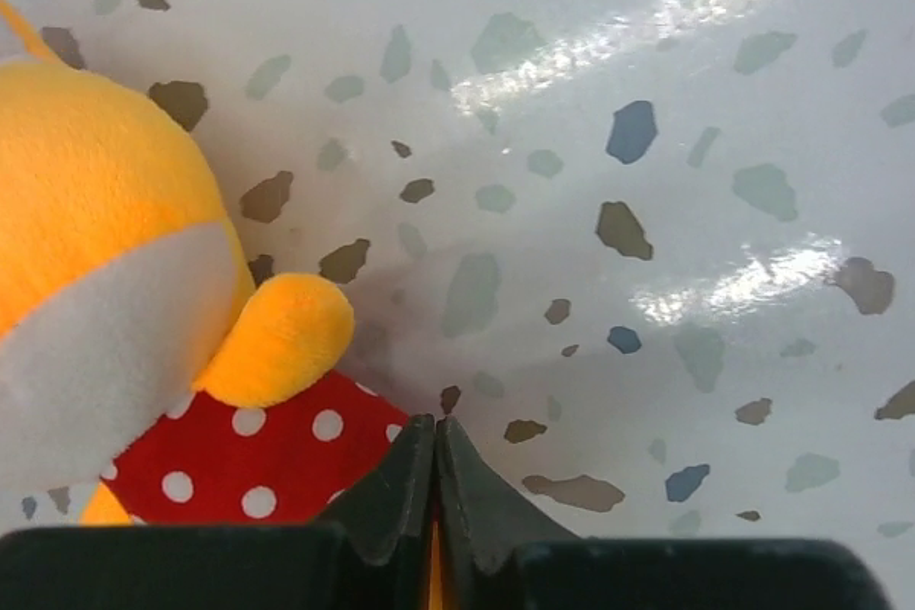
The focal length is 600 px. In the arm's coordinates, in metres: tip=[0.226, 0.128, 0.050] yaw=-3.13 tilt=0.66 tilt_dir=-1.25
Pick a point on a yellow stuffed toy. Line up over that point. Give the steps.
Yellow stuffed toy: pixel (99, 298)
Spot straight below the gripper: (465, 379)
Error right in the picture: about -0.062 m
Error up in the picture: about 0.035 m
Picture right, in the arm's axes = (cos(yaw), sin(yaw)) = (cos(-3.13), sin(-3.13)) = (-1.000, -0.012)
Picture up, in the arm's axes = (-sin(yaw), cos(yaw)) = (0.012, -1.000)
Move = error right * picture right + error up * picture up = -0.062 * (-1.000, -0.012) + 0.035 * (0.012, -1.000) = (0.062, -0.034) m
New position = tip + move = (0.226, 0.128) + (0.062, -0.034) = (0.288, 0.094) m
Length of the move = sqrt(0.062^2 + (-0.034)^2) = 0.071 m
Lined up before the move (within 0.02 m)? 0.071 >= 0.02, so no
